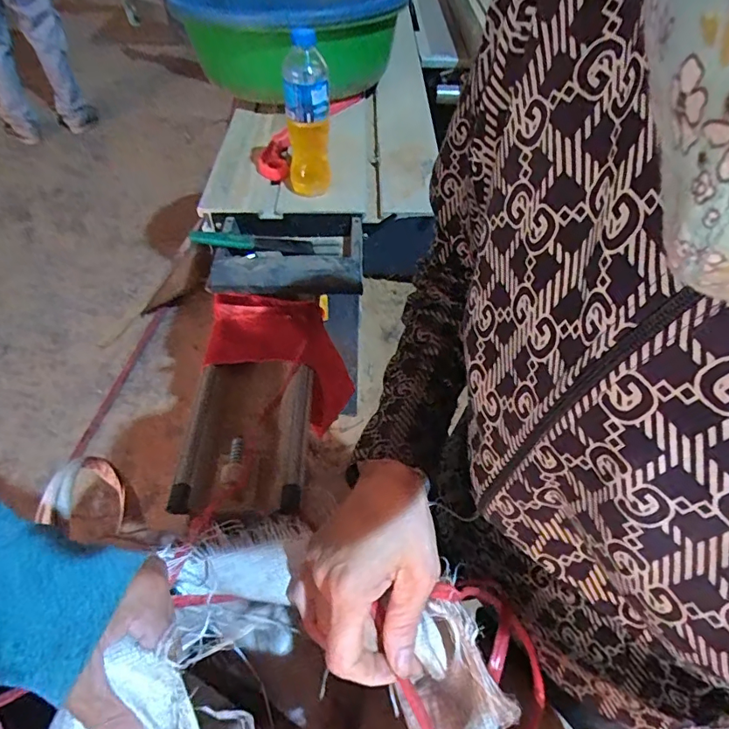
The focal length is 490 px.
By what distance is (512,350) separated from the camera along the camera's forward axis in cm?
24.8

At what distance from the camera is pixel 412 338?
1.261 ft

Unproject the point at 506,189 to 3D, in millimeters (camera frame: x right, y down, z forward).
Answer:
(70, -87, 242)

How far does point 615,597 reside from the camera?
28.3 centimetres

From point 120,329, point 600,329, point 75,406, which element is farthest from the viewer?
point 120,329

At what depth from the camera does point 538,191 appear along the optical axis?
0.22 m

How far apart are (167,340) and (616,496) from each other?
169.9 cm

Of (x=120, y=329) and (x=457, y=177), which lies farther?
(x=120, y=329)

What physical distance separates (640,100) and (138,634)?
338 mm

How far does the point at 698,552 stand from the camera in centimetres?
18.8

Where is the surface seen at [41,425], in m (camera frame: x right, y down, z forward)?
(-0.972, 0.183, 1.469)

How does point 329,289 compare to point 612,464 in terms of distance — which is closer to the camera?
point 612,464

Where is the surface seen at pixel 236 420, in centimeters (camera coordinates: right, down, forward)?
(-16.8, 7.3, 64.0)

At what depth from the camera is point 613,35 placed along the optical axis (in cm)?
19.0

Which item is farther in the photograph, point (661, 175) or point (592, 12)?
point (592, 12)

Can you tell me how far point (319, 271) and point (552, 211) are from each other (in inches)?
19.12

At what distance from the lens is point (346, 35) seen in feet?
3.02

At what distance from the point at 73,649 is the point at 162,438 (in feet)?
4.32

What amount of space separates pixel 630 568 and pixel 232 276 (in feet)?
1.92

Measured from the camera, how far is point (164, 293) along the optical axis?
1766 millimetres

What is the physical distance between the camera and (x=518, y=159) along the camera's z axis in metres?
0.23

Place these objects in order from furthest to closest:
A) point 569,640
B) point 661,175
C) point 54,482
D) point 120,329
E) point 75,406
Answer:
point 120,329
point 75,406
point 54,482
point 569,640
point 661,175

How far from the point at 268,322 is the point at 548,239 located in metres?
0.55
